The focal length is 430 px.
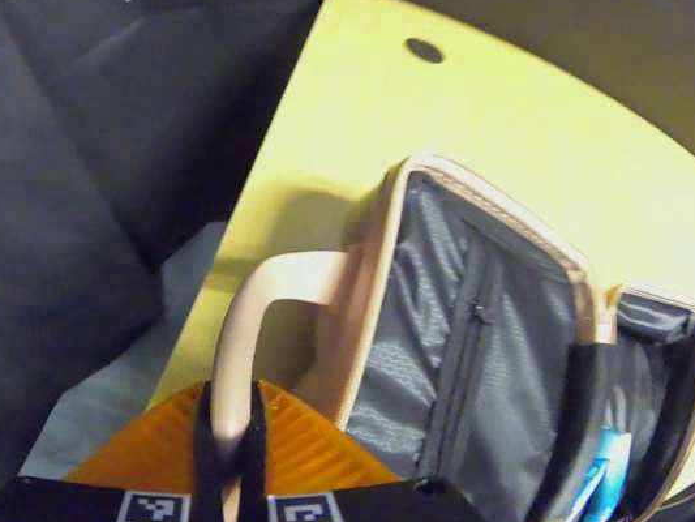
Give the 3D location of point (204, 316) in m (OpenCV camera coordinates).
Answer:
(-0.084, 0.040, 0.243)

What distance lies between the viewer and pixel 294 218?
301mm

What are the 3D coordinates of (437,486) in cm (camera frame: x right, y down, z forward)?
(2.5, 6.0, 8.4)

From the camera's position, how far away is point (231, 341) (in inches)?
5.41

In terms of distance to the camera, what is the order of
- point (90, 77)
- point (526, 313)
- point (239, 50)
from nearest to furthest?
point (526, 313)
point (90, 77)
point (239, 50)

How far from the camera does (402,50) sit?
45.1cm

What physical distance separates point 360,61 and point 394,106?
7.9 centimetres

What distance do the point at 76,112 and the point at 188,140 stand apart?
21.5 centimetres

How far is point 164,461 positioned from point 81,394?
95.8cm

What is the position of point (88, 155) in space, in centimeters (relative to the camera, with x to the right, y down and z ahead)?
(-30.7, -13.8, 42.2)

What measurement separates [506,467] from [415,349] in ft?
0.426

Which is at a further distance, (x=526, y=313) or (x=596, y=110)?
(x=596, y=110)

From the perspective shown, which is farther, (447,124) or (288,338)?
(447,124)

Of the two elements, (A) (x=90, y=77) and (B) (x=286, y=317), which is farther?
(A) (x=90, y=77)

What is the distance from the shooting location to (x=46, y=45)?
292 mm

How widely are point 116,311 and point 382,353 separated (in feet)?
1.766

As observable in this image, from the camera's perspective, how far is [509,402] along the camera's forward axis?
26.3 centimetres

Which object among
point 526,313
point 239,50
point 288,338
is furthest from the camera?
point 239,50

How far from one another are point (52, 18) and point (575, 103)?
2.296 feet

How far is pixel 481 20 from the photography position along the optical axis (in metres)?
0.506

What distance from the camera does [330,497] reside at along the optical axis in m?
0.078

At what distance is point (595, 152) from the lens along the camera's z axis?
49.7 centimetres

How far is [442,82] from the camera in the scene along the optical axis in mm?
444
